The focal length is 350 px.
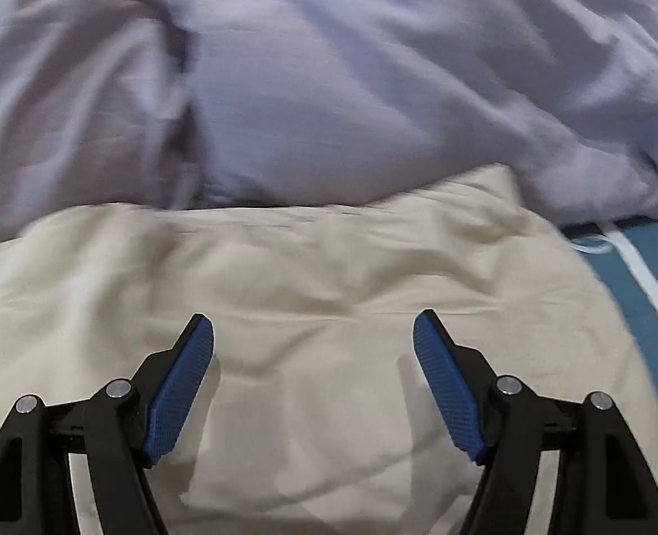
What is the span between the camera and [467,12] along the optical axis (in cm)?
15.9

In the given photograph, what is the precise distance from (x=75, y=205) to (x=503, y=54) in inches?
13.95

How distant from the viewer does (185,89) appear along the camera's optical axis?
0.23 m

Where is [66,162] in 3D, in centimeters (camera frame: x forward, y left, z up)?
(21.6, 21.7, 8.0)

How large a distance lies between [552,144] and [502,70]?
79 millimetres

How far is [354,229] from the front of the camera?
0.18 m

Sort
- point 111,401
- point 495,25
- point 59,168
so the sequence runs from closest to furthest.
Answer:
point 111,401, point 495,25, point 59,168

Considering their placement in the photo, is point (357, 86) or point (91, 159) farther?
point (91, 159)

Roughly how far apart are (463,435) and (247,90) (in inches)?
8.63

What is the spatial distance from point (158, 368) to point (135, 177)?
0.23 m

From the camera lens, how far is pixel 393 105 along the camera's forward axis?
7.71 inches

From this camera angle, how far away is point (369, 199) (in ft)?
0.79

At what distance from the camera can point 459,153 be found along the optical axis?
0.693 ft

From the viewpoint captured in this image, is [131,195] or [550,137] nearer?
[550,137]

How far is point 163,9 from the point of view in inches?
8.31

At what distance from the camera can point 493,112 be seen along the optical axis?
0.643 ft

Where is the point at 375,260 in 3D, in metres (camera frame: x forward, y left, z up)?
(0.171, -0.023, 0.003)

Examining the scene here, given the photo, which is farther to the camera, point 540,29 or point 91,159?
point 91,159

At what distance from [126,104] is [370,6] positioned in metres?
0.20

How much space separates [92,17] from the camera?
0.18m

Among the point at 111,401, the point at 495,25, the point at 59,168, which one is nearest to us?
the point at 111,401

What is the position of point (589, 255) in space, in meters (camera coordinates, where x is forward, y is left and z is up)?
(0.253, -0.240, 0.003)

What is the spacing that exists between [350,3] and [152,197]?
224mm
